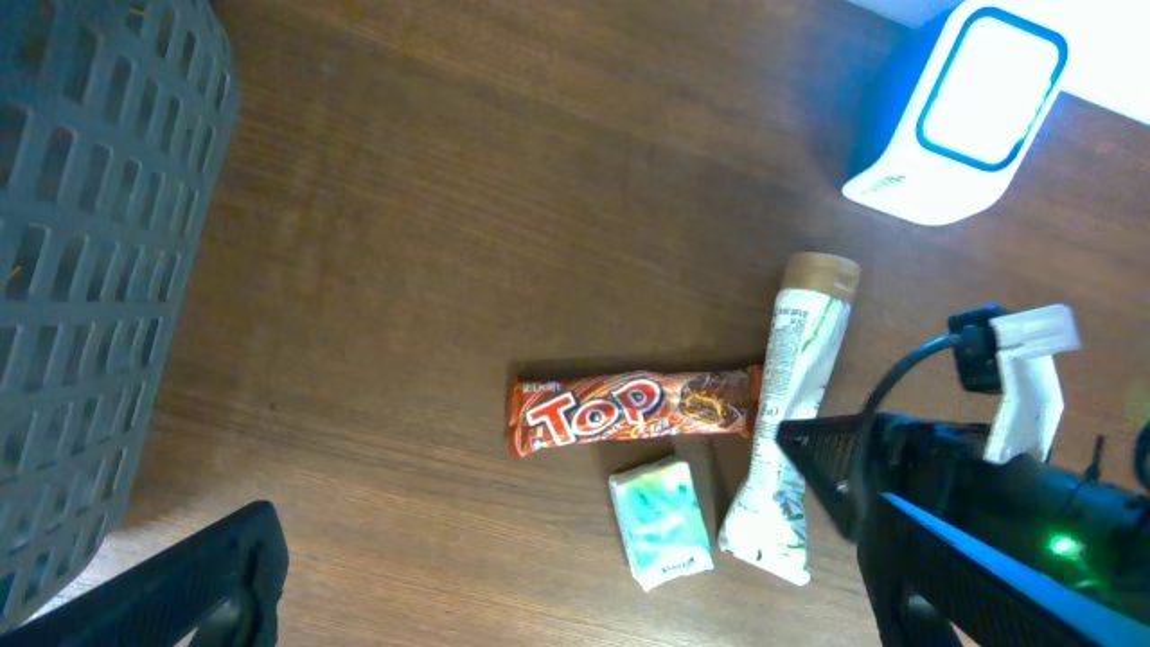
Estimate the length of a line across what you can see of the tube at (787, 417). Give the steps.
Actual span ≈ 21.0 cm
Edge pixels: (763, 566), (814, 254)
Span in the image = √((814 - 763)² + (566 - 254)²) = 316 px
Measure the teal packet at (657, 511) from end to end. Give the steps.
Actual span ≈ 7.7 cm
Edge pixels: (645, 467), (677, 577)
Span in the image = √((677 - 645)² + (577 - 467)²) = 115 px
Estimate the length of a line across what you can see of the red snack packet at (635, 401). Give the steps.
Actual span ≈ 4.3 cm
Edge pixels: (633, 372), (638, 437)
Span in the image = √((638 - 633)² + (437 - 372)²) = 65 px
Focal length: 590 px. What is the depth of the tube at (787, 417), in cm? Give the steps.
Distance from the camera = focal length × actual span / span in the image = 590 × 21.0 / 316 = 39.2 cm
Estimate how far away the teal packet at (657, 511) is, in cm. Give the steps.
Distance from the camera = focal length × actual span / span in the image = 590 × 7.7 / 115 = 39.5 cm
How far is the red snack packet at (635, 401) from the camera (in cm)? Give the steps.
Distance from the camera = focal length × actual span / span in the image = 590 × 4.3 / 65 = 39.0 cm
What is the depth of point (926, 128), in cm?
36.7
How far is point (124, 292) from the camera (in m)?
0.291
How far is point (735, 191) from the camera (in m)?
0.421
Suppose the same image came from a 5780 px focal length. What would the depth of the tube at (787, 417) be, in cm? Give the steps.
Distance from the camera = focal length × actual span / span in the image = 5780 × 21.0 / 316 = 384.1 cm
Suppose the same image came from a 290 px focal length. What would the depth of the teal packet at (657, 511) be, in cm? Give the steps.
Distance from the camera = focal length × actual span / span in the image = 290 × 7.7 / 115 = 19.4 cm
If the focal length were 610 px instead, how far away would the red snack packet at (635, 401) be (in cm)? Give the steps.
Distance from the camera = focal length × actual span / span in the image = 610 × 4.3 / 65 = 40.4 cm
